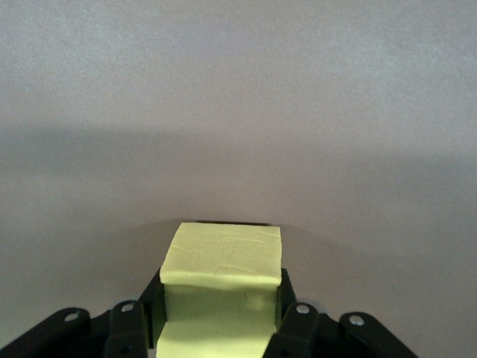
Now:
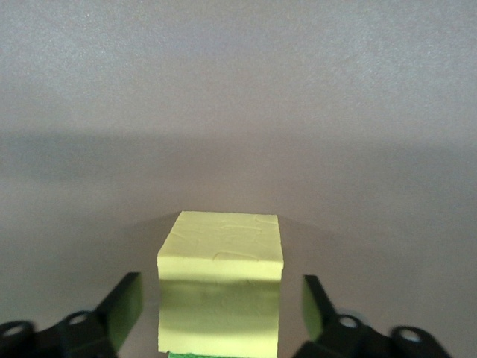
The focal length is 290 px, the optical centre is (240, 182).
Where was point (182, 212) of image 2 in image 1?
[183, 223]
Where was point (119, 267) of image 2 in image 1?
[122, 273]
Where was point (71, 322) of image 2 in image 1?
on the gripper
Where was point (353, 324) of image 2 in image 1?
on the gripper
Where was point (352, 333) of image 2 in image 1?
on the gripper
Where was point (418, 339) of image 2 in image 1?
on the gripper
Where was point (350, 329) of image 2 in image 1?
on the gripper
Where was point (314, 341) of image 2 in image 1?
on the gripper
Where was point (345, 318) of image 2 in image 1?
on the gripper
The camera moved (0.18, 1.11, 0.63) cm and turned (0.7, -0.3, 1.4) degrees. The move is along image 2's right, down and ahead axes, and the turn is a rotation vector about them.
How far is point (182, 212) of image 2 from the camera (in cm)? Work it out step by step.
In image 1: (183, 223)
Lens distortion: small
With the camera's turn undone = (183, 223) rotated by (-0.7, 0.3, -1.4) degrees = (186, 228)
Disparity in y = 228 - 212 = 16 px
Pixels from centre = 228 - 182 = 46 px
Depth = (focal length · move down - pixels from centre · move ahead) / disparity = (290 · 1.11 - 46 · 0.63) / 16 = (321.9 - 28.98) / 16 = 292.92 / 16 = 18.3 cm
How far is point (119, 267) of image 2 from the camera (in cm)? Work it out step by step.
In image 1: (122, 273)
Lens distortion: small
With the camera's turn undone = (122, 273) rotated by (-0.7, 0.3, -1.4) degrees = (126, 280)
Disparity in y = 280 - 267 = 13 px
Pixels from centre = 280 - 182 = 98 px
Depth = (focal length · move down - pixels from centre · move ahead) / disparity = (290 · 1.11 - 98 · 0.63) / 13 = (321.9 - 61.74) / 13 = 260.16 / 13 = 20.0 cm
